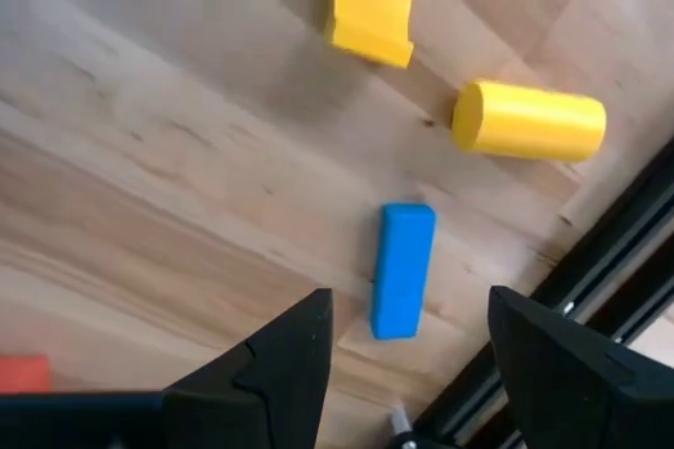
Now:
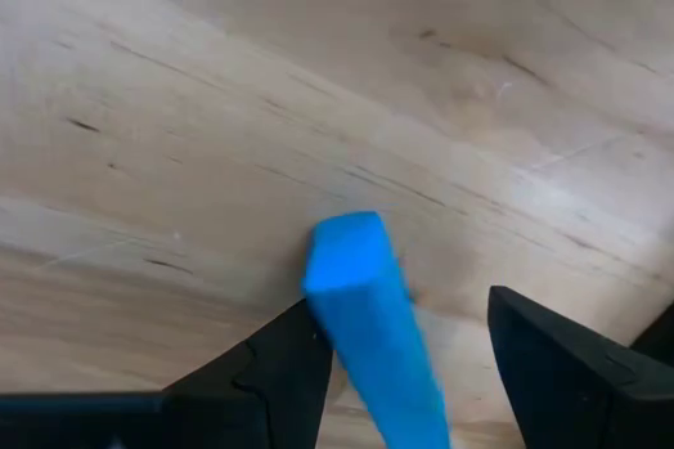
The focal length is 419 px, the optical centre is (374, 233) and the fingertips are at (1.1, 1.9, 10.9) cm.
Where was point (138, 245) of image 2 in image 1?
[269, 243]
